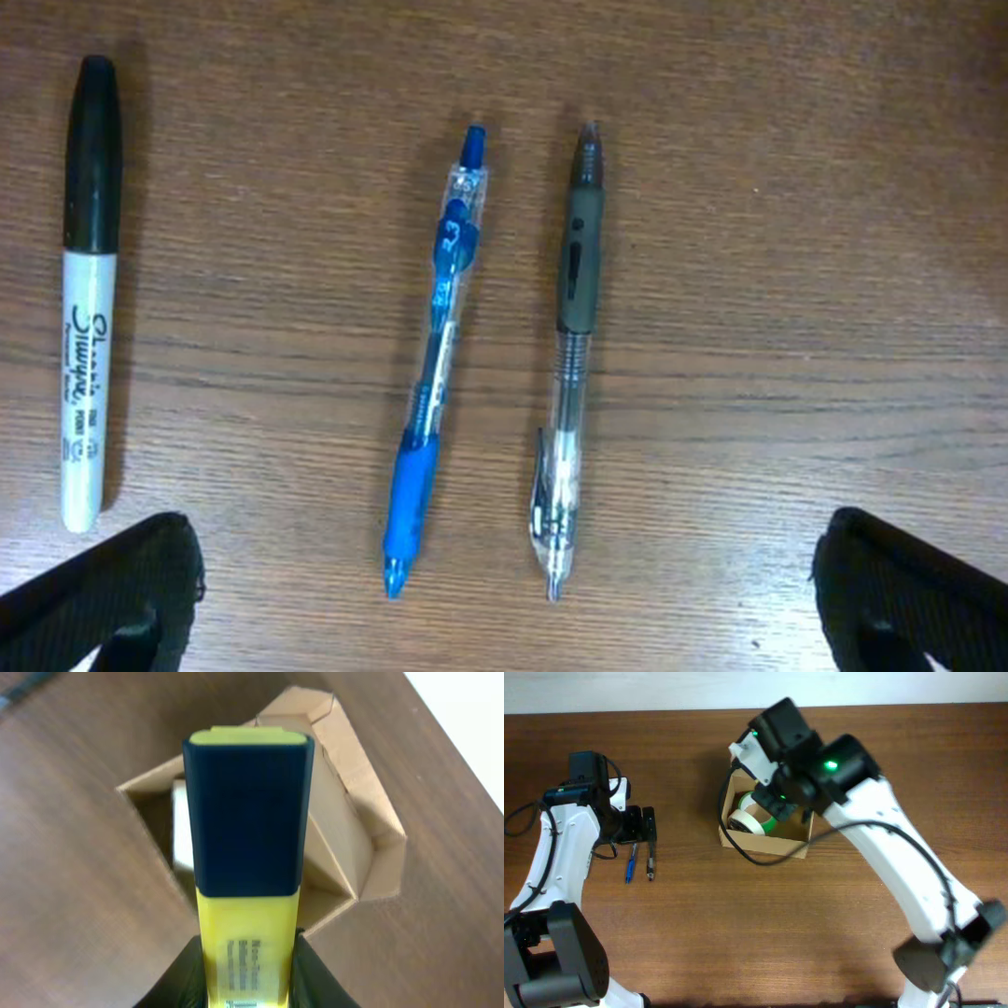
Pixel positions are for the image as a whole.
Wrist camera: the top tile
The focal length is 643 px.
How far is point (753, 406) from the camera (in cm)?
19.8
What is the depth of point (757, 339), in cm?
19.3
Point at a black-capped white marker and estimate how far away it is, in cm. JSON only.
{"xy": [83, 300], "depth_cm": 17.2}
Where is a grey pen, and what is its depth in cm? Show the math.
Pixel: (562, 358)
Edge pixels: (547, 595), (592, 124)
Size in the image = √((592 - 547)² + (595 - 124)²) = 473 px
True size ≈ 14.7 cm
Depth = focal length · true size / size in the image = 643 · 14.7 / 473 = 20.0 cm
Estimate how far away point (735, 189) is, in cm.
18.4
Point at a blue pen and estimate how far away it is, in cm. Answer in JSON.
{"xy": [436, 358], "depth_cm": 18.1}
